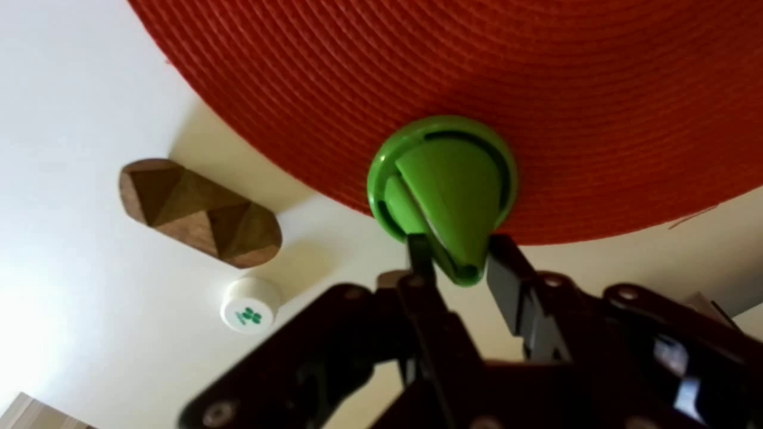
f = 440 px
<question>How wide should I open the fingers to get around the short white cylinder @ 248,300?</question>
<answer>3.1 cm.</answer>
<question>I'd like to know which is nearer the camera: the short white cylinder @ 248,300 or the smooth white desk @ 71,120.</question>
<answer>The smooth white desk.</answer>
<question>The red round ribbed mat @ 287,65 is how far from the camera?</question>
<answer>18.5 cm.</answer>
